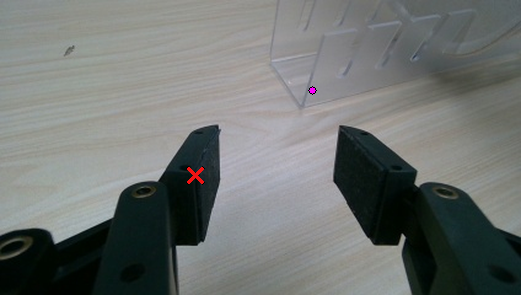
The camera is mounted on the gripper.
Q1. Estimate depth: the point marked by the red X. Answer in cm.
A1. 8 cm.

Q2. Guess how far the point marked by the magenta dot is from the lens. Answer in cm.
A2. 21 cm.

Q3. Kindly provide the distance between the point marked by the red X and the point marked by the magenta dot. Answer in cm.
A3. 15 cm.

